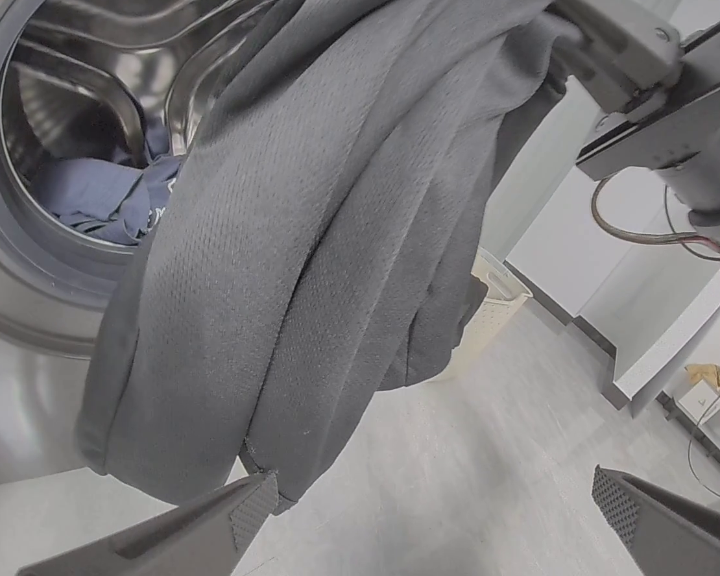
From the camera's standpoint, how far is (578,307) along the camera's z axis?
6.948 ft

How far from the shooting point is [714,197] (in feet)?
0.299

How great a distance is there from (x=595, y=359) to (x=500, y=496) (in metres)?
1.775

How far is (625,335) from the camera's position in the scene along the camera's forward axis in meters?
1.995

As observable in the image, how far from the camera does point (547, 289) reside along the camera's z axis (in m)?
2.252

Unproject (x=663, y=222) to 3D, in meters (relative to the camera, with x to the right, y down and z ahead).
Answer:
(1.998, -0.478, 1.669)

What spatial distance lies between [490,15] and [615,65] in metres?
0.056

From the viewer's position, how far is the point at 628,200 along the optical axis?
182.4cm

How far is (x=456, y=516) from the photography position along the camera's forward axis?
597 millimetres

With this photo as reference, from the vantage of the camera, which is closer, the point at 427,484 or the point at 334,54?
the point at 334,54

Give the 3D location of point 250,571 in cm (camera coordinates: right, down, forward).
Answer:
(-17.7, 39.7, 38.8)

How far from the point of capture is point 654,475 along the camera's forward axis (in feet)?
3.372

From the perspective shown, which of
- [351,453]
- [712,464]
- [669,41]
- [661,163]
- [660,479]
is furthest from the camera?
[712,464]

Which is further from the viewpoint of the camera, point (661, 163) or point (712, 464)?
point (712, 464)

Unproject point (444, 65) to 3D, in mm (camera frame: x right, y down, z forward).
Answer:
(24, -72, 95)

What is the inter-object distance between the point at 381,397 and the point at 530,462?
0.500m

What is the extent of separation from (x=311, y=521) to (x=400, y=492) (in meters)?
0.201

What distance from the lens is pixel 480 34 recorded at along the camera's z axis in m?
0.090

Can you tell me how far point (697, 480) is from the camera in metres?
1.150

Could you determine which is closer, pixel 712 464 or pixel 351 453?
pixel 351 453

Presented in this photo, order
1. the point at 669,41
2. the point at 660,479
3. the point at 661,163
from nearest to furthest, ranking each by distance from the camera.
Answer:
1. the point at 669,41
2. the point at 661,163
3. the point at 660,479

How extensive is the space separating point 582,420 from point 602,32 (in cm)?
150.9

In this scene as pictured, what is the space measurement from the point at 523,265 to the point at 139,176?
2473 millimetres
